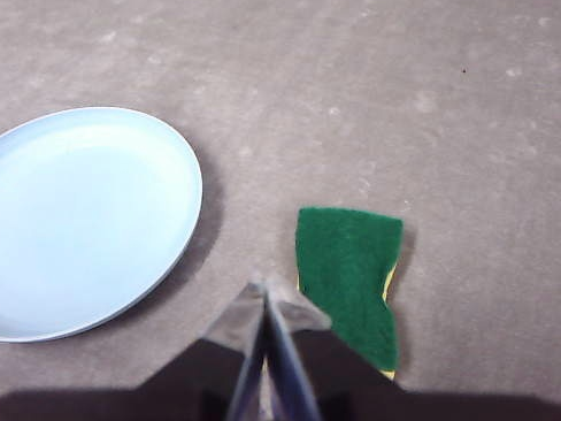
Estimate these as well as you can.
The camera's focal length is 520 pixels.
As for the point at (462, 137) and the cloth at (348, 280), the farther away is the point at (462, 137).
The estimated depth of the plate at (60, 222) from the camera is 37.5 centimetres.
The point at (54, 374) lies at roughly 31.8 centimetres from the camera.
